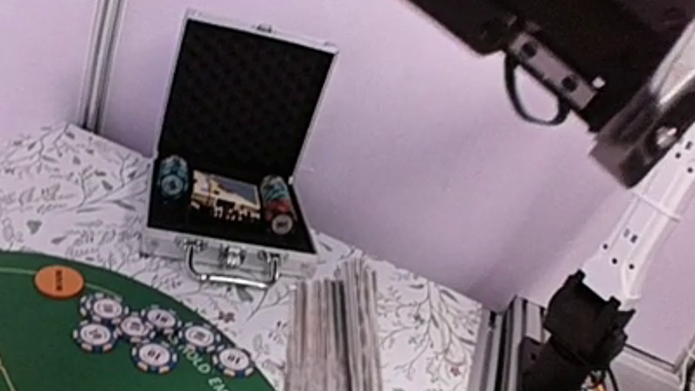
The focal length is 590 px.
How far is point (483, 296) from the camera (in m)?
0.820
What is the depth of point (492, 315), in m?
0.777
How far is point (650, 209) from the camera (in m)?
0.490
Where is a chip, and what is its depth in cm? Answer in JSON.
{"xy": [155, 357], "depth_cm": 49.8}
